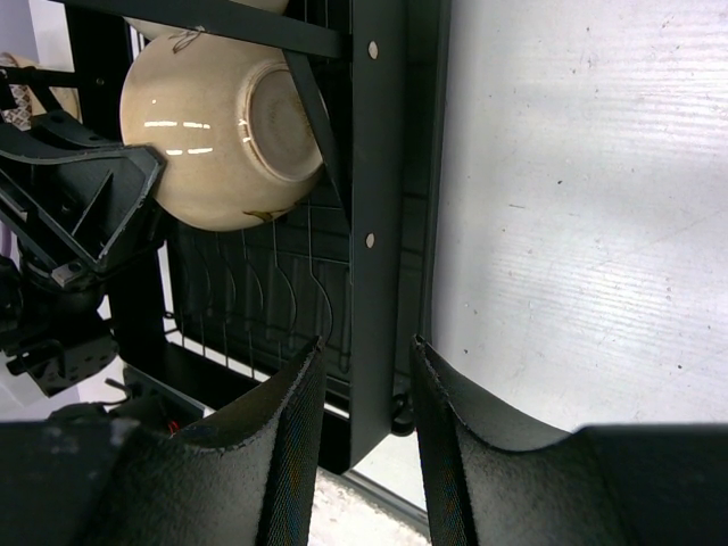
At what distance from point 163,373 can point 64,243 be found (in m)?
0.185

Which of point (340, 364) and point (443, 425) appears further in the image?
point (340, 364)

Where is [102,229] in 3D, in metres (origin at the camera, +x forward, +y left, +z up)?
(0.249, 0.152, 0.029)

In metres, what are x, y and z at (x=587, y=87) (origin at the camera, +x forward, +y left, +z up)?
(0.243, -0.117, 0.106)

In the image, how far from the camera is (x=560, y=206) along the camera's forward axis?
266mm

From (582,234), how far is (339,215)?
6.58 inches

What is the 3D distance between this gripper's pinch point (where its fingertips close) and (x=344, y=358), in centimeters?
21.9

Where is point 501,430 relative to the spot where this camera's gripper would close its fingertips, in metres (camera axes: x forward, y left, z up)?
(-0.076, -0.022, -0.007)

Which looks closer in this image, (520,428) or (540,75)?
(520,428)

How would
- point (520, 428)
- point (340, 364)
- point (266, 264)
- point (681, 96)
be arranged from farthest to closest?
point (266, 264) → point (340, 364) → point (681, 96) → point (520, 428)

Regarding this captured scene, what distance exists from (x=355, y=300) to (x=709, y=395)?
0.659ft

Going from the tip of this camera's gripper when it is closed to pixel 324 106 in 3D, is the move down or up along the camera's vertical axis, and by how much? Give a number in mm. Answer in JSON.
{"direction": "up", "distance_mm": 99}

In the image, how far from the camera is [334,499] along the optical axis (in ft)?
1.478

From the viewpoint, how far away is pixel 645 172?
23.6 centimetres

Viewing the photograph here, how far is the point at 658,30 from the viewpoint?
219mm

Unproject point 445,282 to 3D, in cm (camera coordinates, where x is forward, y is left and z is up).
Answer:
(32.4, -5.2, -0.2)

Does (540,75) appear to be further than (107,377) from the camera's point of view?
No

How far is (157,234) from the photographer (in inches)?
10.63

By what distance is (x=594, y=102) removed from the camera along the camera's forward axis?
0.796ft

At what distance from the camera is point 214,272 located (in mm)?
439

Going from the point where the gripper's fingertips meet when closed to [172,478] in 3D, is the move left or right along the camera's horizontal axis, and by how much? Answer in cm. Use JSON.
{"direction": "left", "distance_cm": 1.7}

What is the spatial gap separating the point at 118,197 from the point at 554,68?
0.251 metres

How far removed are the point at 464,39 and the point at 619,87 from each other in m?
0.096

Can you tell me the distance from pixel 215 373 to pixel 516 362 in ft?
0.871

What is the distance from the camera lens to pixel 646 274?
247 mm

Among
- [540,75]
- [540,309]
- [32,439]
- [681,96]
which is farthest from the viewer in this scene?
[540,309]

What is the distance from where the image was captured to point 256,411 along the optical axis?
3.40 inches
